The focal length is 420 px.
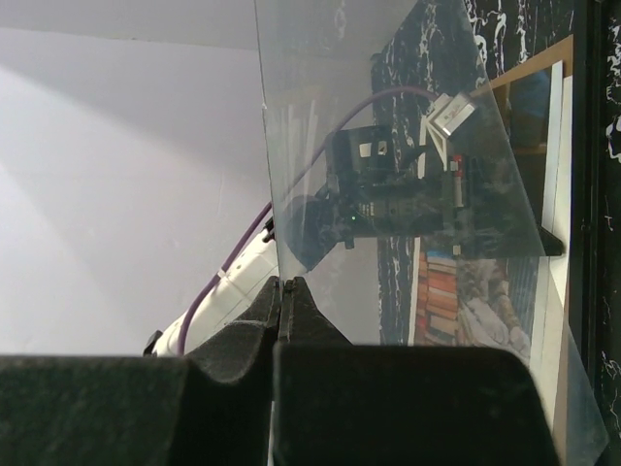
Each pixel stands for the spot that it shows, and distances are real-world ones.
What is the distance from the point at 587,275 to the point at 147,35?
0.891 m

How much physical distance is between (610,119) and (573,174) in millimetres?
51

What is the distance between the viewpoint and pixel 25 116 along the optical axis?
812mm

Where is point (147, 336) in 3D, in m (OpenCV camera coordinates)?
(-0.313, 0.199, 0.803)

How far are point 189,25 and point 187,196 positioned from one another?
35.2 cm

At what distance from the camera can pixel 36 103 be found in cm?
81.8

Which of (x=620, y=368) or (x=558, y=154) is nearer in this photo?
(x=620, y=368)

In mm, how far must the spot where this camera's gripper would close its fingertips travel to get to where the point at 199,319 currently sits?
301

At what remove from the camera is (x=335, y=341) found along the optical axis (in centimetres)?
8.5

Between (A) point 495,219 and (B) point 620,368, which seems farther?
(B) point 620,368

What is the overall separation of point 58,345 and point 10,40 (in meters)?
0.607

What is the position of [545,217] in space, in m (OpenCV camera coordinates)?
(0.234, -0.015, 0.418)

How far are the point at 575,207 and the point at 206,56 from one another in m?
0.780

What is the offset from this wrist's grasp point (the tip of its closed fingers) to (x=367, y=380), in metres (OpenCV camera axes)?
(0.014, -0.008, -0.116)

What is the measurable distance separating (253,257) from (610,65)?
35.6 cm

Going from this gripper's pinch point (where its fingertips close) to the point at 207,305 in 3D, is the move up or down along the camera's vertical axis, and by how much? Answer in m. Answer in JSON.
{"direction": "down", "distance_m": 0.054}

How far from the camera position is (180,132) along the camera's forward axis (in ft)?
2.835

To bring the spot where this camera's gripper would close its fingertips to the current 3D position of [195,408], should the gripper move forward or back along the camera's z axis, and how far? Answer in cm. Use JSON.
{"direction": "back", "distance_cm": 11.0}

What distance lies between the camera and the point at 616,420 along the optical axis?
1.115 ft

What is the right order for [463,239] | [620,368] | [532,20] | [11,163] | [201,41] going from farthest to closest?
[201,41]
[11,163]
[532,20]
[620,368]
[463,239]

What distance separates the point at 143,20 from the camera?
0.851 metres

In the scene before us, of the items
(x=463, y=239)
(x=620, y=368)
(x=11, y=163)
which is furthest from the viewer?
(x=11, y=163)

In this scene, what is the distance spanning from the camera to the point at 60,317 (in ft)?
2.553

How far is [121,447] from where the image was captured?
0.029 m

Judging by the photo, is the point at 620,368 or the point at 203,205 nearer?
the point at 620,368

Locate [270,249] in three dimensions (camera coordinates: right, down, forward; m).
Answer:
(-0.040, 0.016, 0.418)

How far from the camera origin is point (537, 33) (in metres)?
0.440
